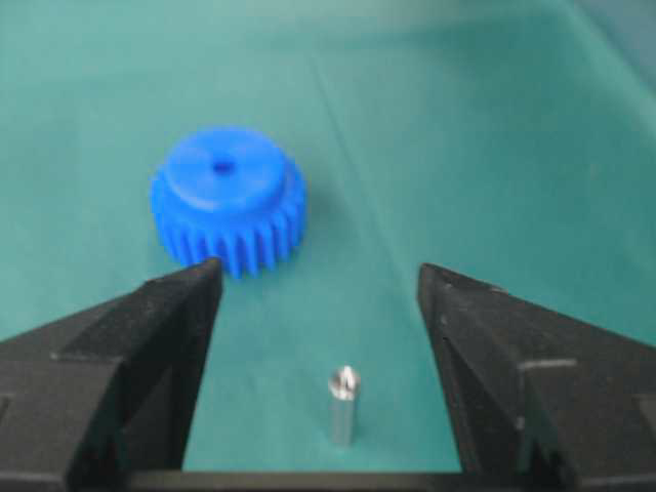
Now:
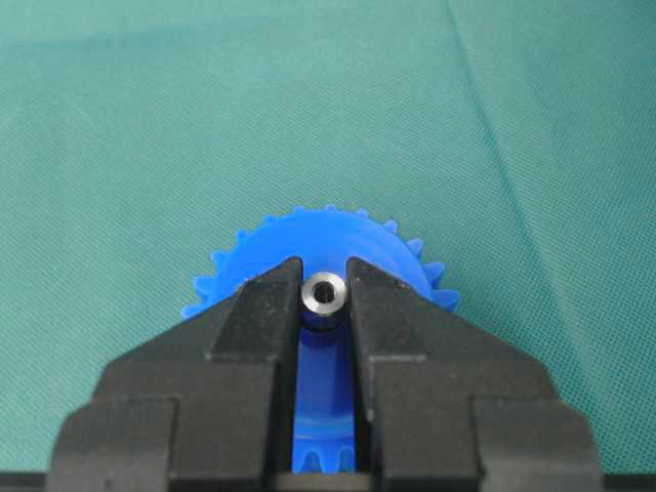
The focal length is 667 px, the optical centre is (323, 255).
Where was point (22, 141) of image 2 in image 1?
[51, 127]
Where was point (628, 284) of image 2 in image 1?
[407, 182]
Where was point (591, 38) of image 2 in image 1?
[395, 68]
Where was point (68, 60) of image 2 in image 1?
[78, 86]
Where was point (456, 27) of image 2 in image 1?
[316, 65]
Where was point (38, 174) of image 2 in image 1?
[62, 142]
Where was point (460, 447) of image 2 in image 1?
on the gripper
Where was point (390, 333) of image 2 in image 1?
on the gripper
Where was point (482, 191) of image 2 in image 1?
[327, 142]
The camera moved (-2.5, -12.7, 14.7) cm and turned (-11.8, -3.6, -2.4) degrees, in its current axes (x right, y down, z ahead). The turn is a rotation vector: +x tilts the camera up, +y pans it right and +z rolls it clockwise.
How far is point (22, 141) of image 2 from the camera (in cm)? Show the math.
Match in image 1: (51, 127)
Lens distortion: small
With the camera's turn undone = (51, 127) rotated by (11.8, 3.6, 2.4) degrees = (92, -30)
Shift in y = -30 − 141 = -171 px
Pixels from centre = -30 − 255 = -285 px
Depth = (focal length × move down − pixels from centre × move ahead) / shift = (667 × (-12.7) − (-285) × 14.7) / (-171) = (-8470.9 − (-4189.5)) / (-171) = -4281.4 / (-171) = 25.0 cm
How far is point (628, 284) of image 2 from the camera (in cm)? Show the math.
Match in image 1: (407, 182)
Lens distortion: small
With the camera's turn undone = (407, 182) rotated by (11.8, 3.6, 2.4) degrees = (461, 41)
Shift in y = 41 − 284 = -243 px
Pixels from centre = 41 − 255 = -214 px
Depth = (focal length × move down − pixels from centre × move ahead) / shift = (667 × (-12.7) − (-214) × 14.7) / (-243) = (-8470.9 − (-3145.8)) / (-243) = -5325.1 / (-243) = 21.9 cm
